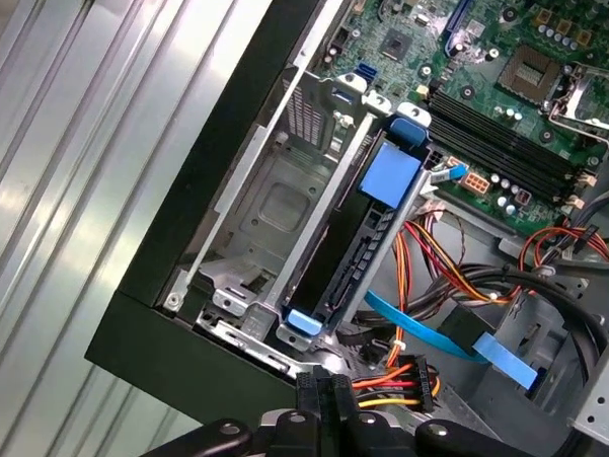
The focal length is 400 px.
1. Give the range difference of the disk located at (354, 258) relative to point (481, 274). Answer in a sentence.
That's about -97 mm.
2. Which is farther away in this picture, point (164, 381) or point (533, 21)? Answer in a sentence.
Point (533, 21), it's more distant.
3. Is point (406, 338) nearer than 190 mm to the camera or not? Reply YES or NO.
NO
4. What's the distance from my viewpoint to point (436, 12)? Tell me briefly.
About 339 mm from the camera.
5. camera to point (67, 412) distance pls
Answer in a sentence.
The camera is 352 mm from point (67, 412).
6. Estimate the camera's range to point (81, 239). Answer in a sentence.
Point (81, 239) sits about 356 mm away.
